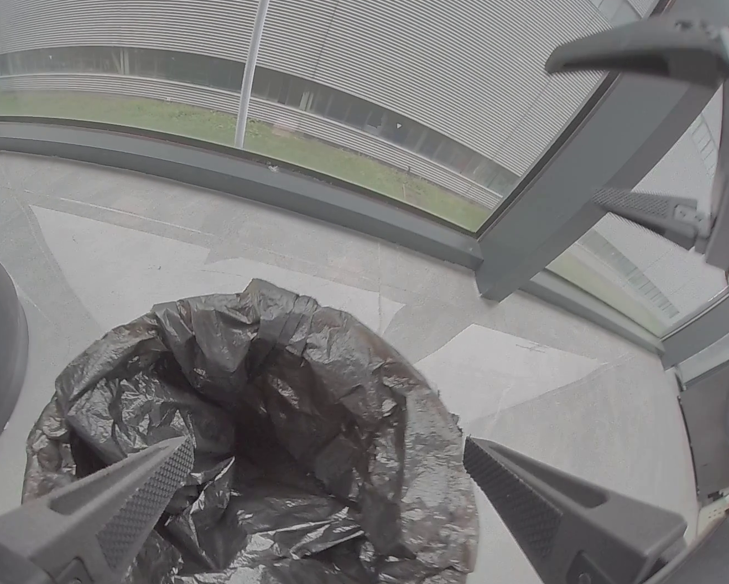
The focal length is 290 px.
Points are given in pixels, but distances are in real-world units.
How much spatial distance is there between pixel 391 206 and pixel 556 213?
13.06 inches

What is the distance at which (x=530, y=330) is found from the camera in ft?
2.19

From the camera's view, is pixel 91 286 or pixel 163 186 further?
pixel 163 186

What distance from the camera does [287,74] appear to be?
410mm

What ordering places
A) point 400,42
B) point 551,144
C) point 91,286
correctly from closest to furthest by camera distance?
point 91,286, point 400,42, point 551,144

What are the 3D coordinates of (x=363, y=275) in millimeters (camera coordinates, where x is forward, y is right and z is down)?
(524, -2, -29)

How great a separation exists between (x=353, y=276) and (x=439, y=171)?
28.8 centimetres

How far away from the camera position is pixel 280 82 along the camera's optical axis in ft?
1.38

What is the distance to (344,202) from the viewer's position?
0.56m

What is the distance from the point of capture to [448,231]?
656 mm

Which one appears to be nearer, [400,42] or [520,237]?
[400,42]

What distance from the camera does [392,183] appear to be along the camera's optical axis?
1.932 ft

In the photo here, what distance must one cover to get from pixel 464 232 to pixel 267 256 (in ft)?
1.54

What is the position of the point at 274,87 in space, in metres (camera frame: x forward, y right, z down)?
(0.427, -0.150, -0.367)

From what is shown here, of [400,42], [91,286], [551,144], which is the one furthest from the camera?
[551,144]

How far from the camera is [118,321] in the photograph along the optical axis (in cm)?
30.3

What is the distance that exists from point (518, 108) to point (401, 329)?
1.521 feet

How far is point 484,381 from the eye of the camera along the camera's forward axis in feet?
1.69

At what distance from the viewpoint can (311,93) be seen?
0.44 metres

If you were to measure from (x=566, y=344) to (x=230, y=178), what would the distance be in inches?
36.47

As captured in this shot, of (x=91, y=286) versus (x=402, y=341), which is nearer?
(x=91, y=286)

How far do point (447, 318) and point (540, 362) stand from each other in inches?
11.33

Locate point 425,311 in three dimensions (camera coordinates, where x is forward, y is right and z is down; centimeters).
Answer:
(54.2, 11.5, 3.8)
